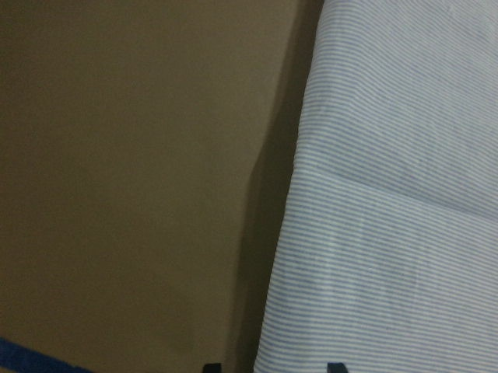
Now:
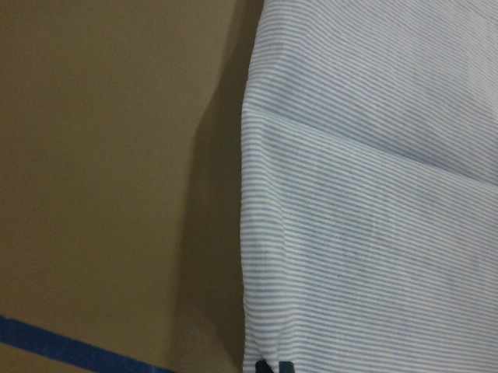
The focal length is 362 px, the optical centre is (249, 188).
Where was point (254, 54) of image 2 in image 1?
[306, 117]
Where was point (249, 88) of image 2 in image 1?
[299, 148]
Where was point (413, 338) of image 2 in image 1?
out of view
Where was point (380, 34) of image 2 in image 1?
[421, 90]
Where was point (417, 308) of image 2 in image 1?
[458, 356]
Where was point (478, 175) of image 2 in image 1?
out of view
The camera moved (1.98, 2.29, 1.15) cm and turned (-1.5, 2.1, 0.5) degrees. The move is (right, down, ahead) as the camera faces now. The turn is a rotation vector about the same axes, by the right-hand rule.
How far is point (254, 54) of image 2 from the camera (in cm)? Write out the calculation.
Same point in image 1: (306, 117)
Lens distortion: small
Corrected for the turn = (306, 117) rotated by (1.5, -2.1, -0.5) degrees = (292, 107)
Disparity in y = 107 − 54 = 53 px
Pixels from centre = 107 − 188 = -81 px
Depth = (focal length × move down − pixels from centre × move ahead) ÷ disparity = (362 × 2.29 − (-81) × 1.15) ÷ 53 = (828.98 − (-93.15)) ÷ 53 = 922.13 ÷ 53 = 17.4 cm
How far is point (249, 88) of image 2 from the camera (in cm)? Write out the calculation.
Same point in image 1: (299, 148)
Lens distortion: small
Corrected for the turn = (299, 148) rotated by (1.5, -2.1, -0.5) degrees = (285, 138)
Disparity in y = 138 − 88 = 50 px
Pixels from centre = 138 − 188 = -50 px
Depth = (focal length × move down − pixels from centre × move ahead) ÷ disparity = (362 × 2.29 − (-50) × 1.15) ÷ 50 = (828.98 − (-57.5)) ÷ 50 = 886.48 ÷ 50 = 17.7 cm
